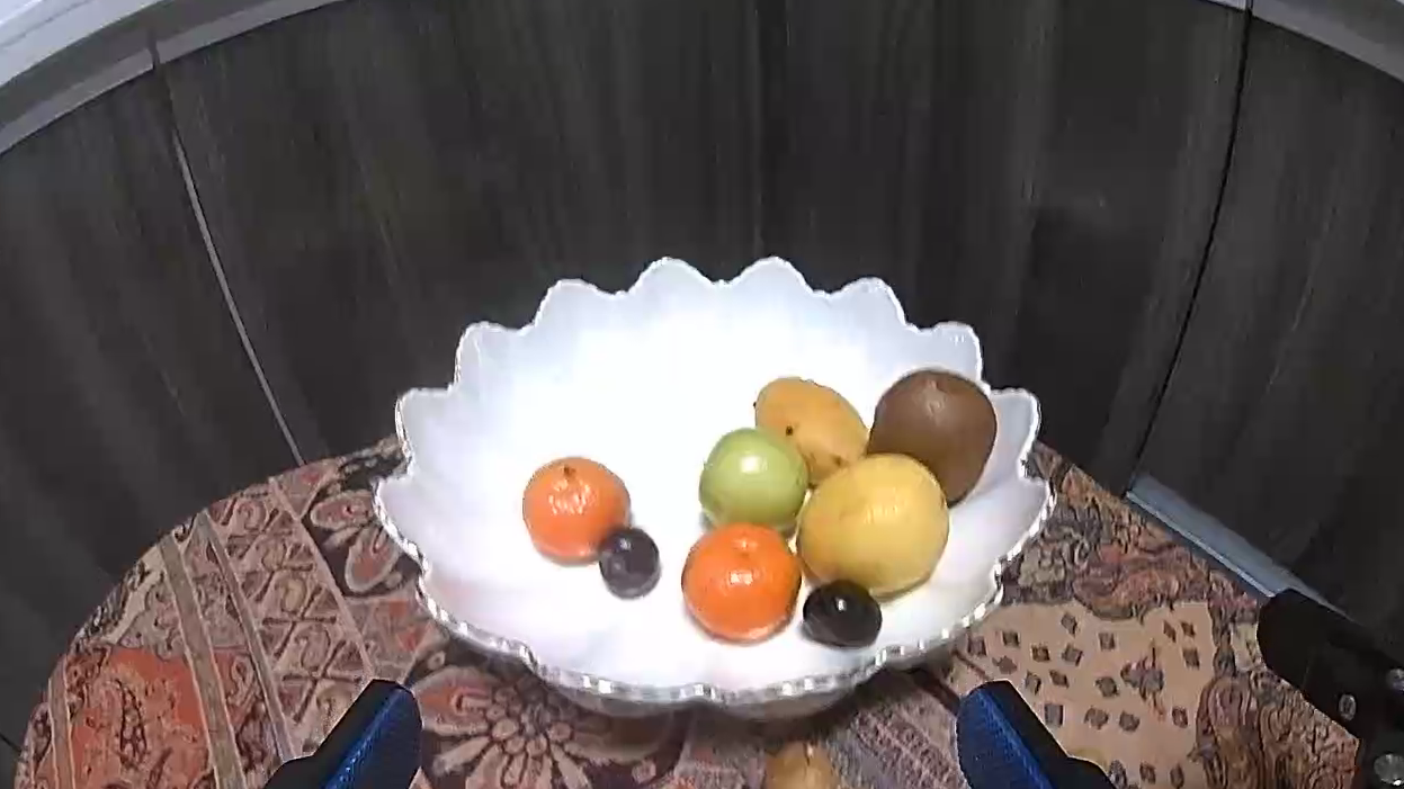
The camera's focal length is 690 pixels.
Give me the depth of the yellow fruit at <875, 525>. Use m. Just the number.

0.251

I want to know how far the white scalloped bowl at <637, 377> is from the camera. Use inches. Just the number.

14.9

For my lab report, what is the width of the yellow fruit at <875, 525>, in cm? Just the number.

5.6

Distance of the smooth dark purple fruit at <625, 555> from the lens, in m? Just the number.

0.282

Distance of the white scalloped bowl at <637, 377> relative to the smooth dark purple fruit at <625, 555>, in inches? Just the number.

5.2

